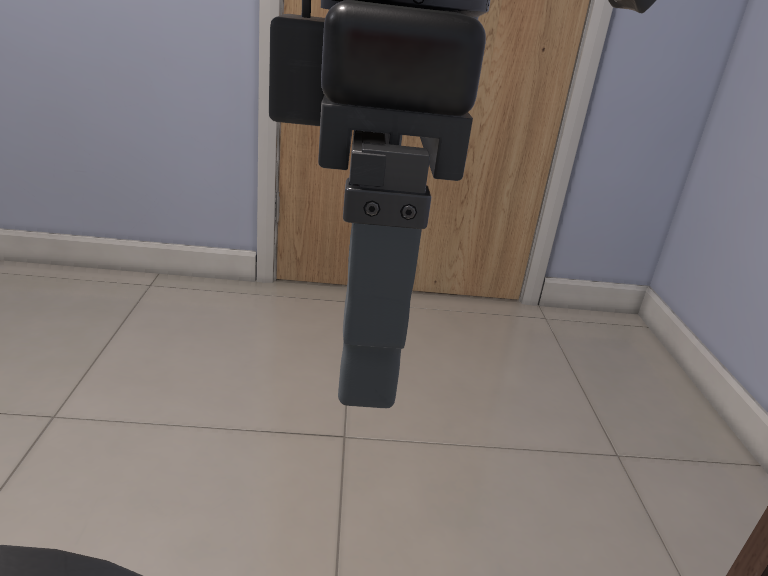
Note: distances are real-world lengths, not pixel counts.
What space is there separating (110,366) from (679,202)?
163.5 cm

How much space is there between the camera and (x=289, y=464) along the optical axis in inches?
46.31

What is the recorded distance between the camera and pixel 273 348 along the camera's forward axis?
153.5 cm

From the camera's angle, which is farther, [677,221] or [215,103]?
[677,221]

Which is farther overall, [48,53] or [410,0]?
[48,53]

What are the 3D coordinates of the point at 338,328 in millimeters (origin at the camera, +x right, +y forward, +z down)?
(-127, 1657, 113)

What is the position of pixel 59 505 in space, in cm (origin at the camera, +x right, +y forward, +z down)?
(-56.6, 103.2, 37.9)

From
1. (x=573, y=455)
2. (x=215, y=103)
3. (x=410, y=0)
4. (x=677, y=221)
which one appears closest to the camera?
(x=410, y=0)

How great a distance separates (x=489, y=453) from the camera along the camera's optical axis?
1.268 metres

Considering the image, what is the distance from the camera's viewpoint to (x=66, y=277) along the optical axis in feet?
5.745

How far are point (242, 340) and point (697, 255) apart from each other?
1274 millimetres

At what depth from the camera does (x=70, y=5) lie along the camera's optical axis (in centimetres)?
150.3

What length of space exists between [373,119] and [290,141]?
1558mm

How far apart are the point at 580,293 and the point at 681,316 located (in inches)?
11.90

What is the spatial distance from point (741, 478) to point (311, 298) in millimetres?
1182

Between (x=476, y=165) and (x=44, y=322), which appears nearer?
(x=44, y=322)

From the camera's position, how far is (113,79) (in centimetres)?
158.5

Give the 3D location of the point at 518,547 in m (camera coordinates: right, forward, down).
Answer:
(0.240, 1.057, 0.463)

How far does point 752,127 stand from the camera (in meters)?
1.472

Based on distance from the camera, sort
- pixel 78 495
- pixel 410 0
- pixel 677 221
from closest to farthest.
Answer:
1. pixel 410 0
2. pixel 78 495
3. pixel 677 221

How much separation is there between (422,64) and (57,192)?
6.028 feet

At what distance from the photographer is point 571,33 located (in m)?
1.558

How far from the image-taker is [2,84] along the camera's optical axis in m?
1.585
